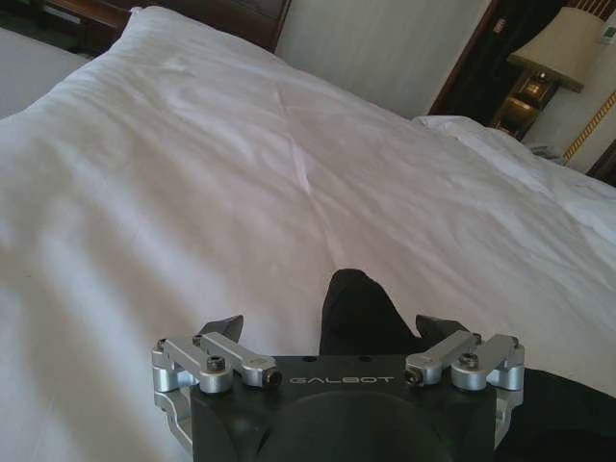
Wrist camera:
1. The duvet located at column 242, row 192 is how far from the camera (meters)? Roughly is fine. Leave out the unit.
0.36
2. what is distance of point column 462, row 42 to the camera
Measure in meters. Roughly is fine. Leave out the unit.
3.20
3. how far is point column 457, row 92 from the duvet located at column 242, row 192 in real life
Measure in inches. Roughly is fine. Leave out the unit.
135
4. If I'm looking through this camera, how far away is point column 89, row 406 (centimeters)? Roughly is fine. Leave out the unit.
16
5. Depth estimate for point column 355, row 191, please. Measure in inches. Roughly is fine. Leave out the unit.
19
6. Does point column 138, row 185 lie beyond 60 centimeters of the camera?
Nope.
